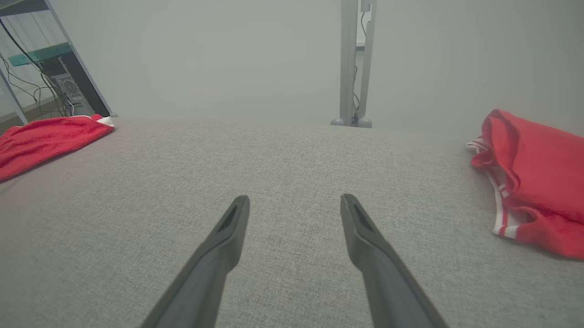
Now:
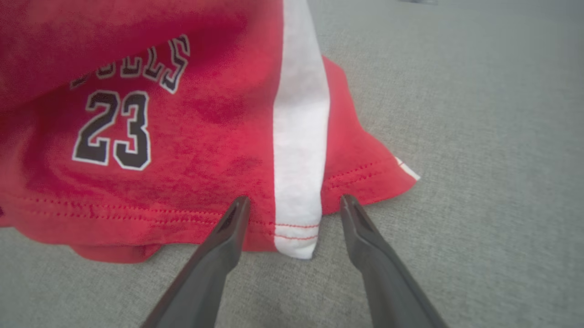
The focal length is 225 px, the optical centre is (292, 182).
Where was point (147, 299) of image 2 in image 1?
out of view
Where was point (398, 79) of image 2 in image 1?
[327, 178]
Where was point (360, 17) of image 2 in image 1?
[304, 137]
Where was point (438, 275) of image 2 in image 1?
[353, 311]
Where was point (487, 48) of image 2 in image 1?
[384, 157]
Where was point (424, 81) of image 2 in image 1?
[343, 179]
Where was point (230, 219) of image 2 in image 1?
on the gripper
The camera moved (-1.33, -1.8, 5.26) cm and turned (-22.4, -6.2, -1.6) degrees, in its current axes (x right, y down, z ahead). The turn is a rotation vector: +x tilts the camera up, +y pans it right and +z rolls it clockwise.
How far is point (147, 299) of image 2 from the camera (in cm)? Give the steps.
Same point in image 1: out of view, so can't triangulate
Depth ~ 11.7 cm
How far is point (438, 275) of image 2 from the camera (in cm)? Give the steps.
Same point in image 1: (353, 311)
Lens distortion: small
Corrected for the turn = (353, 311) rotated by (22.4, 6.2, 1.6) degrees = (368, 215)
Disparity in x = 368 - 438 = -70 px
Pixels from centre = 368 - 292 = 76 px
Depth = (focal length * move right - pixels from centre * move ahead) / disparity = (225 * (-1.33) - 76 * 5.26) / (-70) = (-299.25 - 399.76) / (-70) = -699.01 / (-70) = 10.0 cm
